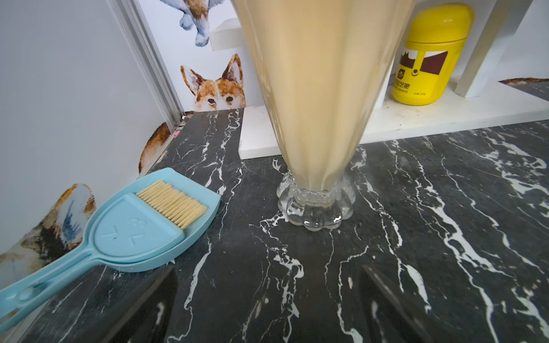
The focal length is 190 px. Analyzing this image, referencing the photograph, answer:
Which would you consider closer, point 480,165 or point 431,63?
point 480,165

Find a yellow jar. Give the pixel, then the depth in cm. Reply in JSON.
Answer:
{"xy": [428, 57], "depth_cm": 27.8}

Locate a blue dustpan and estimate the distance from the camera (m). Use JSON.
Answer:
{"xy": [142, 229], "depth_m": 0.211}

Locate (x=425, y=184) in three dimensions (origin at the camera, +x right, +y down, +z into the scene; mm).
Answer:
(186, 19, 227)

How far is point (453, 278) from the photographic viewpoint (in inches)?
6.20

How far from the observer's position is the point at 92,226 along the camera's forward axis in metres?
0.213

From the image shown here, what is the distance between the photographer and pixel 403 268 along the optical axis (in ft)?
0.549

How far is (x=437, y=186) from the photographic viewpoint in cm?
22.3

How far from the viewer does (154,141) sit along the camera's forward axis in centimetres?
44.6

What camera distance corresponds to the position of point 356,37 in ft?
0.303

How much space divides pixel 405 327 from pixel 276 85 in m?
0.122

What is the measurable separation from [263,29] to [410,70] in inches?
12.27

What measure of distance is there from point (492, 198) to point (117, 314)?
1.048ft

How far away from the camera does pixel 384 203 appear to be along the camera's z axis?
21.6 cm

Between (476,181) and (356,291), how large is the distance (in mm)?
194

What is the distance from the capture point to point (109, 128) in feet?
1.103

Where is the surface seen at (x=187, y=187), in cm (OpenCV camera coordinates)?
(-11.5, 2.6, 27.2)

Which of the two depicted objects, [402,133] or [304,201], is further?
[402,133]

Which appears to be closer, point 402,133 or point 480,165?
point 480,165
